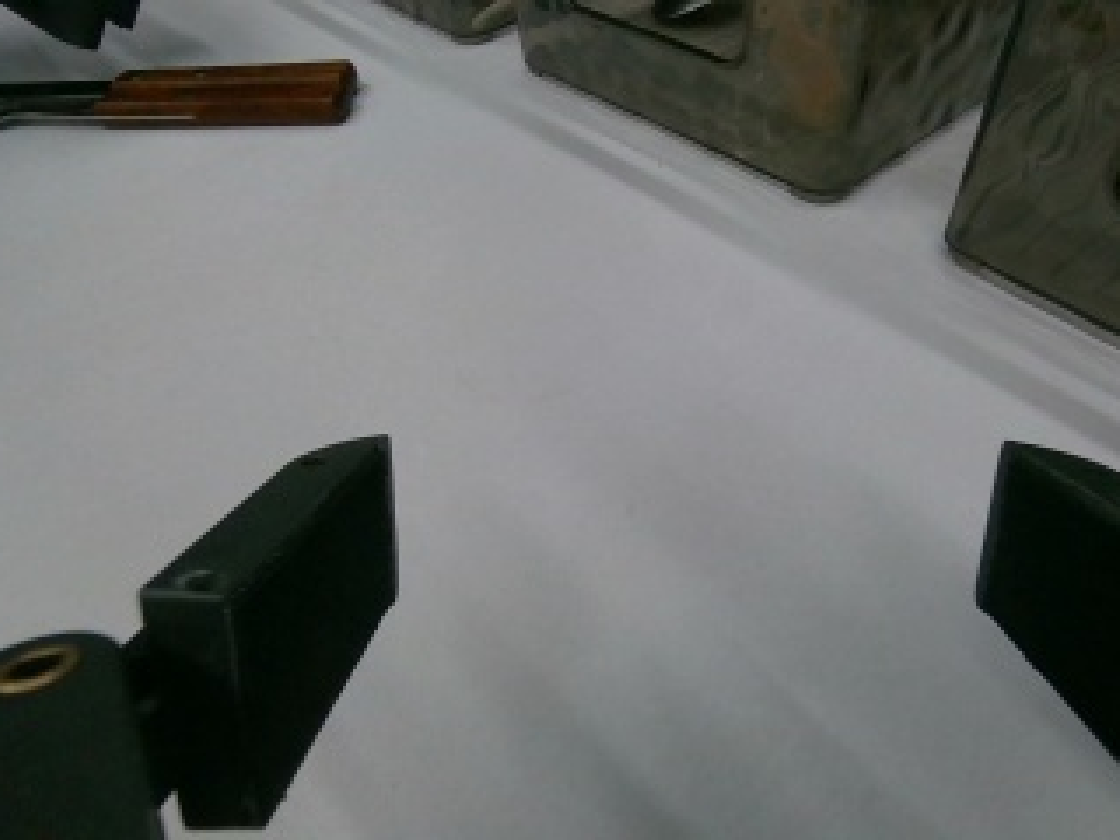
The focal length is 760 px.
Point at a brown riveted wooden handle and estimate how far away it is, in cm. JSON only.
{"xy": [253, 96], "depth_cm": 28.1}
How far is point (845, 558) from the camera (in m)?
0.145
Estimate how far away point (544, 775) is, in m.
0.124
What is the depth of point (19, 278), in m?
0.231
